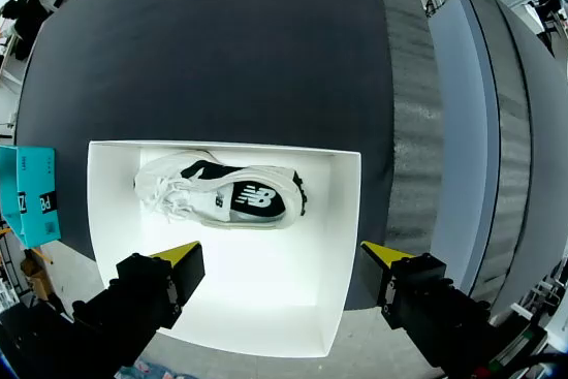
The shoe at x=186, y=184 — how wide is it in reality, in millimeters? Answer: 90 mm
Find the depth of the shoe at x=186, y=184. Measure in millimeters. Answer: 288 mm
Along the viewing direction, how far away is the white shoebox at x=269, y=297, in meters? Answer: 0.366 m
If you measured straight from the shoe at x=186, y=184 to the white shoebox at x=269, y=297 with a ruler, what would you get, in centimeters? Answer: 26.8 cm
